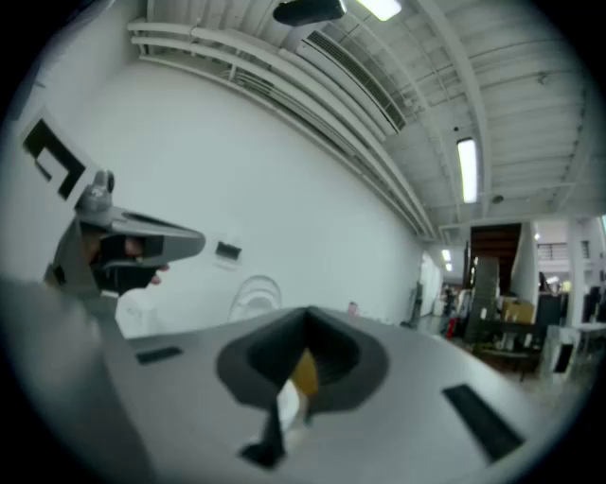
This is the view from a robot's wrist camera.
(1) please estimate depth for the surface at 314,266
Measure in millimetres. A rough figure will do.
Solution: About 1411 mm
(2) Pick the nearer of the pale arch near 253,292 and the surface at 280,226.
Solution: The pale arch near 253,292
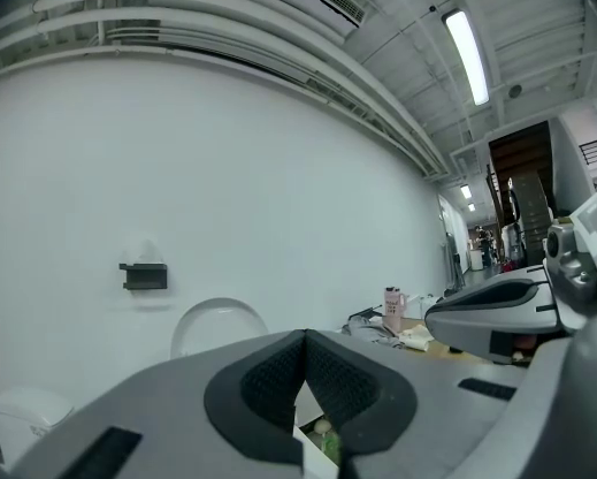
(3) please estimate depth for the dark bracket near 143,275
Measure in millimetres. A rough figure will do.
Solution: About 539 mm
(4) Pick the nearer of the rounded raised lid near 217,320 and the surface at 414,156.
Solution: The rounded raised lid near 217,320
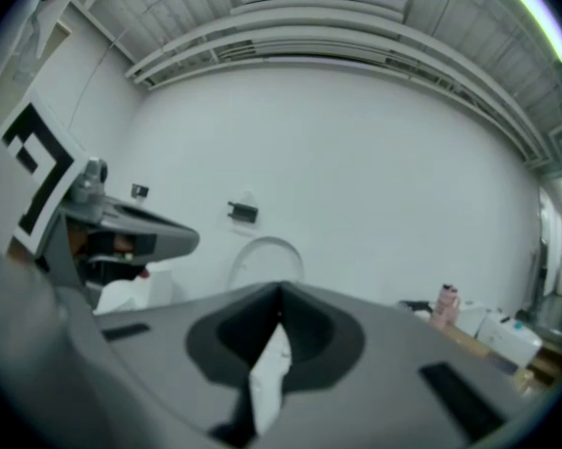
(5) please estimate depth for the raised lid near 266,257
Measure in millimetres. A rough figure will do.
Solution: About 704 mm
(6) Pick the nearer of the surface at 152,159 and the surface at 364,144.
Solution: The surface at 364,144
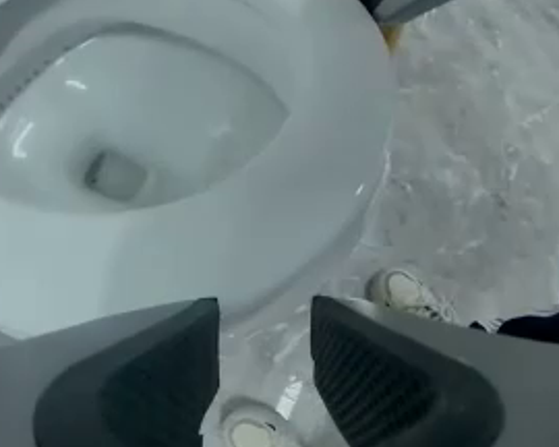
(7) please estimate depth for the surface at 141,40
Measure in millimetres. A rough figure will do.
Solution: About 330 mm
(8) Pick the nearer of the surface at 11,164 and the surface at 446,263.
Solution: The surface at 11,164
